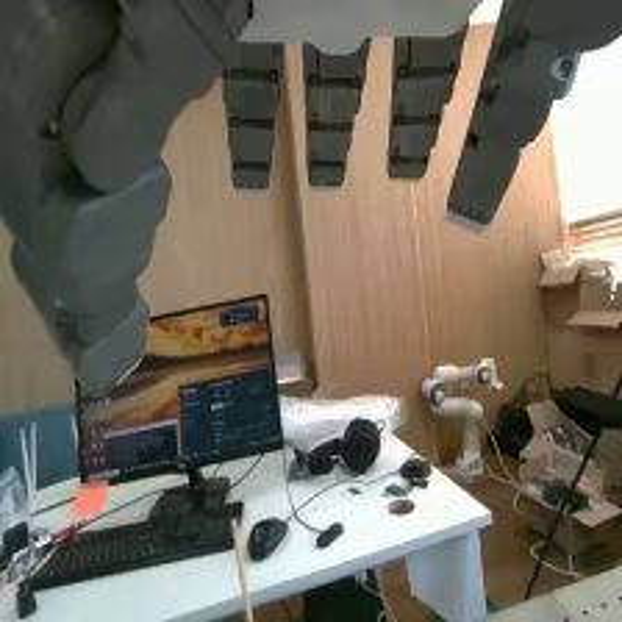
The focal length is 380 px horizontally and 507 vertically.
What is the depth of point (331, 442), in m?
1.105
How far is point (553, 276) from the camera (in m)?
2.773
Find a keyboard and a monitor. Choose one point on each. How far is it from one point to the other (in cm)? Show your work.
Keyboard: at (87, 556), depth ≈ 82.0 cm
Monitor: at (204, 392), depth ≈ 100.6 cm
Difference across the image ≈ 31.3 cm
Depth difference = 100.6 - 82.0 = 18.6 cm
Distance = √(difference across the image² + depth difference²) = √(31.3² + 18.6²) = 36.4 cm
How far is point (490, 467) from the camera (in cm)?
259.5
